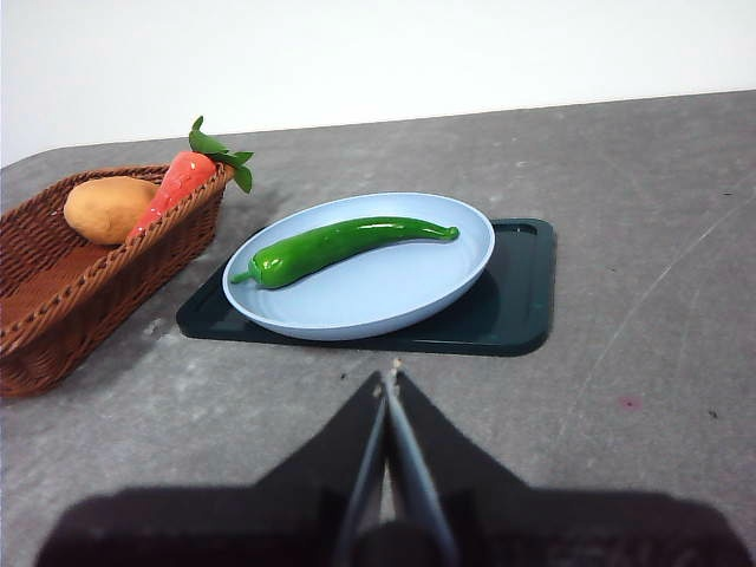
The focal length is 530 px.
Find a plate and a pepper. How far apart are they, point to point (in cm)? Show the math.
Plate: at (378, 297), depth: about 37.8 cm
Pepper: at (345, 245), depth: about 42.1 cm
Gap across the image: about 4.8 cm
Depth gap = 42.1 - 37.8 = 4.3 cm
Distance = sqrt(gap across the image^2 + depth gap^2) = sqrt(4.8^2 + 4.3^2) = 6.4 cm
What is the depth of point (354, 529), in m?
0.083
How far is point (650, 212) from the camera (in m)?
0.429
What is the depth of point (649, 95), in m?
0.665
